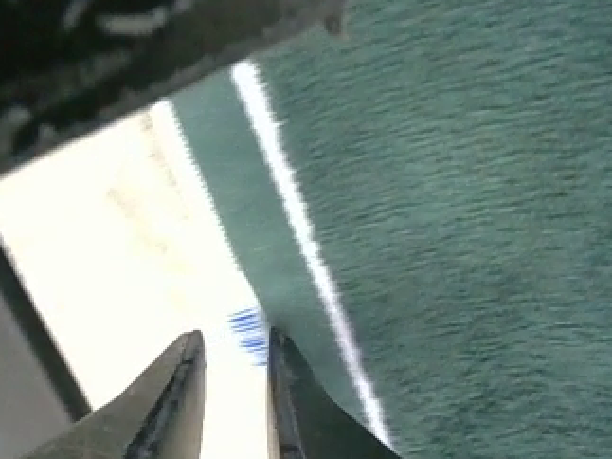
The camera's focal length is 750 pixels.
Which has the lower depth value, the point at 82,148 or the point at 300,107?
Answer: point at 300,107
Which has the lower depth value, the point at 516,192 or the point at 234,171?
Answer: point at 516,192
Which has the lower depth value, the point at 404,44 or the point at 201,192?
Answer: point at 404,44
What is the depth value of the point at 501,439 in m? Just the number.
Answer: 0.144
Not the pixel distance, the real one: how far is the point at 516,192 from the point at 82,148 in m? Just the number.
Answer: 0.103
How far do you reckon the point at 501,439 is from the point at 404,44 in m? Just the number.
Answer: 0.076
